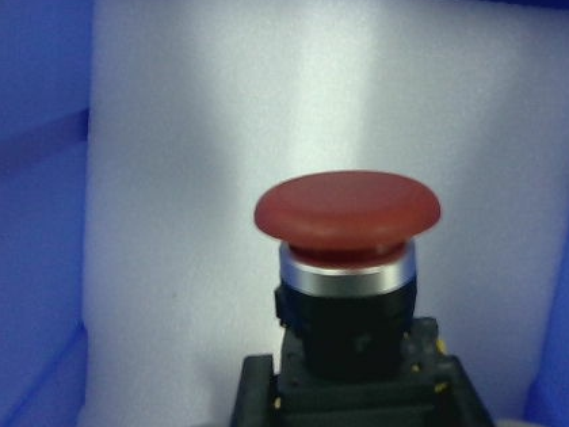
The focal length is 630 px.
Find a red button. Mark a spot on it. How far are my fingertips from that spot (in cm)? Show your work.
Where the fingertips would meet: pixel (351, 393), depth ≈ 16.0 cm
Red button: pixel (336, 217), depth ≈ 12.9 cm
Ahead = object depth − fingertip depth = 12.9 − 16.0 = -3.1 cm
Right of the fingertips ≈ -0.5 cm
Down from the fingertips ≈ -4.7 cm
Total distance = √(ahead² + right² + down²) = √((-3.1)² + (-0.5)² + (-4.7)²) = 5.7 cm
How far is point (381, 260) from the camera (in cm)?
13.1
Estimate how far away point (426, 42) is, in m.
0.217
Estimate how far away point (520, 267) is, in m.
0.231
